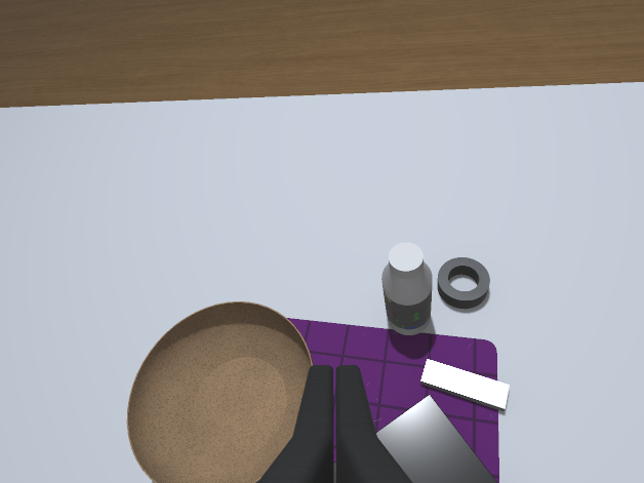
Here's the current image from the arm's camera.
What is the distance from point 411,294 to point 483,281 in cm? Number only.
11.3
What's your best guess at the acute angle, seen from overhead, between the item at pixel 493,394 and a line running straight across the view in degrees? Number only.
23
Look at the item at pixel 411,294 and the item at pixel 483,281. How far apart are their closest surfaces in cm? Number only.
1.8
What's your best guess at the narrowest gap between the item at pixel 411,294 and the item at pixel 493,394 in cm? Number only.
3.1
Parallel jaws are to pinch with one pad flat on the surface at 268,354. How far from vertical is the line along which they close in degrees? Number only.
32
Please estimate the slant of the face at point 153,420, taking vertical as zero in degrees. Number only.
34
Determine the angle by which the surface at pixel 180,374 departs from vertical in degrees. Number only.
48
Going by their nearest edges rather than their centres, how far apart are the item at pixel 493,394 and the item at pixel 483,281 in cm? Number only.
6.8
